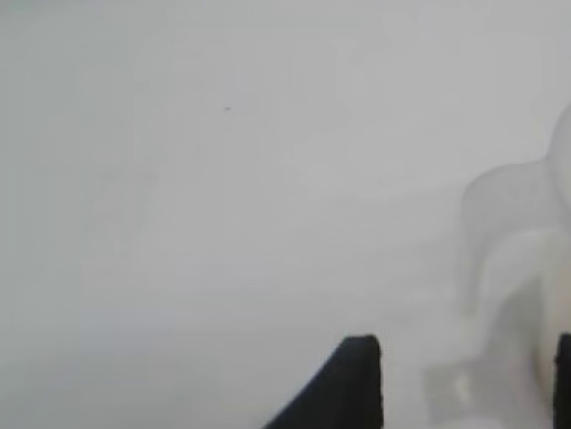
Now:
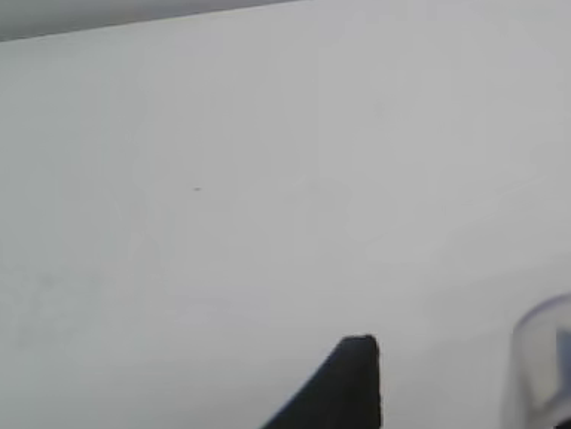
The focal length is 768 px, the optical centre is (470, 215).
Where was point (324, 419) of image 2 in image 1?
on the gripper
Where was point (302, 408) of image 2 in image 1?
on the gripper
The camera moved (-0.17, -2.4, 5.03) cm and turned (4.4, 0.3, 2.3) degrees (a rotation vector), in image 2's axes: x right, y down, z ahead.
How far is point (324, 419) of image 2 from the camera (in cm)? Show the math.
In image 1: it moves with the camera, so can't triangulate
Depth: about 9.2 cm
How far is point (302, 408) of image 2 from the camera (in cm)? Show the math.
In image 1: it moves with the camera, so can't triangulate
Depth: about 9.5 cm
